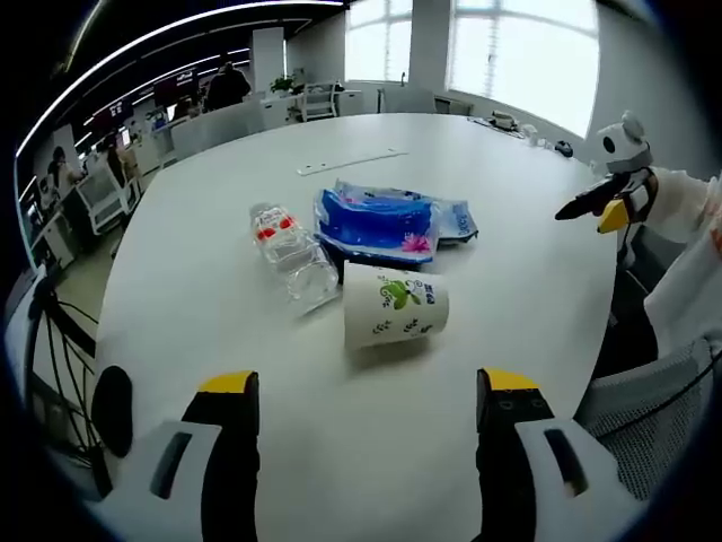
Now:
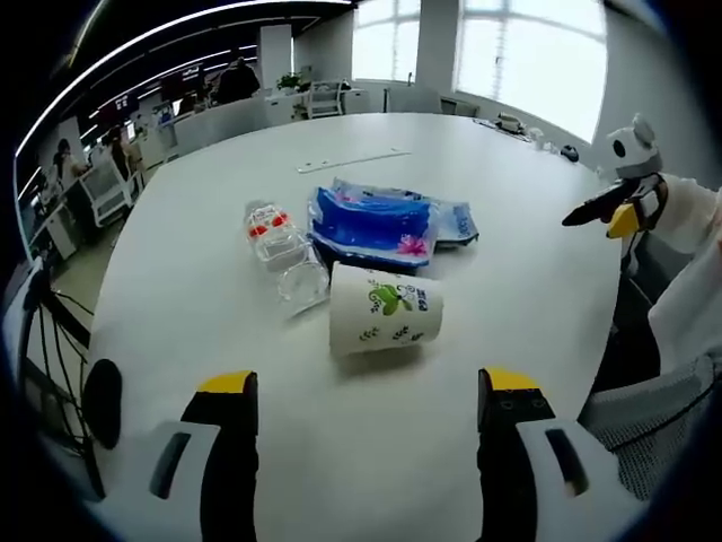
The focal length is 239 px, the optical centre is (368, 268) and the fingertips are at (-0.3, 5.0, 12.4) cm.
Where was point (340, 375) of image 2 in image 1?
[350, 369]
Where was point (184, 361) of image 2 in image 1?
[190, 364]
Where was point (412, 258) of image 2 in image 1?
[416, 255]
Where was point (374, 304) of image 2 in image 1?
[385, 299]
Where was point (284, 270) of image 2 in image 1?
[295, 270]
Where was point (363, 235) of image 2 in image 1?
[367, 235]
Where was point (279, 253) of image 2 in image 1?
[288, 254]
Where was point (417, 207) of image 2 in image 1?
[420, 206]
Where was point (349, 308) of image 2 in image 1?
[362, 304]
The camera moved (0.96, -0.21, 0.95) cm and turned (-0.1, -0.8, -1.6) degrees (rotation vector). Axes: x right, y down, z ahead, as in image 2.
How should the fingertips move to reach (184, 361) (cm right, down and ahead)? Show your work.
Match in image 1: (190, 364)
Lens distortion: too large to triangulate
Depth ~ 16.6 cm
Right of the camera ~ -17.7 cm
Down from the camera ~ 9.0 cm
Offset = (right, down, depth) - fingertips = (-17.7, 9.0, 16.6) - (-0.3, 5.0, 12.4) = (-17.4, 4.0, 4.2) cm
Between the fingers? no
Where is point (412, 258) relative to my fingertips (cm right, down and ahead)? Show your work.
Match in image 1: (416, 255)
Lens distortion: small
Without the rotation = (416, 255) rotated by (0.1, 0.8, 1.6) degrees = (420, 256)
Disparity in x = 420 - 412 = 8 px, too small to triangulate
Depth ~ 23.5 cm
Right of the camera = (x - centre x) * depth / focal length = (412 - 368) * 23.5 / 239 = 4.3 cm
Down from the camera = (y - centre y) * depth / focal length = (258 - 268) * 23.5 / 239 = -1.0 cm
Offset = (right, down, depth) - fingertips = (4.3, -1.0, 23.5) - (-0.3, 5.0, 12.4) = (4.6, -6.0, 11.1) cm
Between the fingers? no
